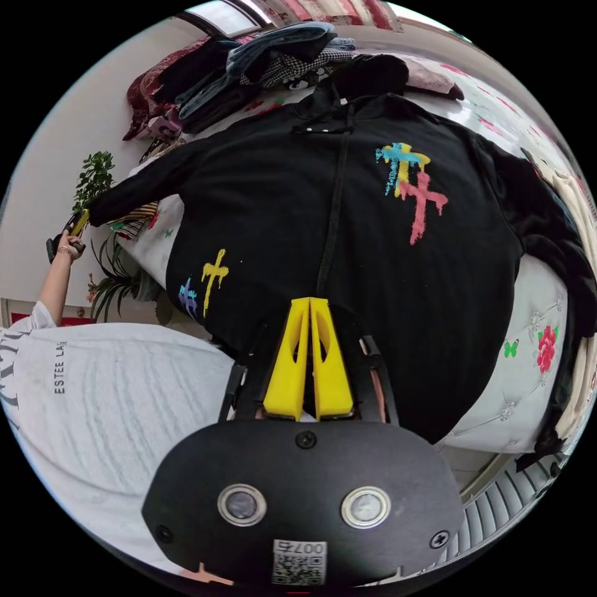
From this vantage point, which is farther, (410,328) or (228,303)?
(228,303)

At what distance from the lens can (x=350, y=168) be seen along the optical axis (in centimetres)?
21.5

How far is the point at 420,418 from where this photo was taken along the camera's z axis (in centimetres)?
15.9

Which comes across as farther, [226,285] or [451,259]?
[226,285]

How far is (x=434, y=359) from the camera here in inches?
6.34

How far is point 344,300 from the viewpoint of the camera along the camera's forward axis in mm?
206

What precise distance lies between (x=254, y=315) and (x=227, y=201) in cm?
23.8

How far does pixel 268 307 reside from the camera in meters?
0.24

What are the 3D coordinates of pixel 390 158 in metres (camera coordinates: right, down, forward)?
(0.141, -0.225, 0.191)

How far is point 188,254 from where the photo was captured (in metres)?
0.33

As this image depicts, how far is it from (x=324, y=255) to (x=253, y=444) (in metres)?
0.21

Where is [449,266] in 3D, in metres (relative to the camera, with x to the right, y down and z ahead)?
(0.184, -0.046, 0.163)

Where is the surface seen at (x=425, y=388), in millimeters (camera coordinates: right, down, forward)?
(151, 101, 162)

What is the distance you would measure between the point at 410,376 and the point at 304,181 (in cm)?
31.3

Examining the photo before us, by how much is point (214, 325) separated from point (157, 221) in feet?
1.72

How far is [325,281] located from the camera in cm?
21.6

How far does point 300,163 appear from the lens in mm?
245

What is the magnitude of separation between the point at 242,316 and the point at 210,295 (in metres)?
0.09

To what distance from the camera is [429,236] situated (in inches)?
6.86

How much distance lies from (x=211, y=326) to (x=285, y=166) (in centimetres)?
31.5
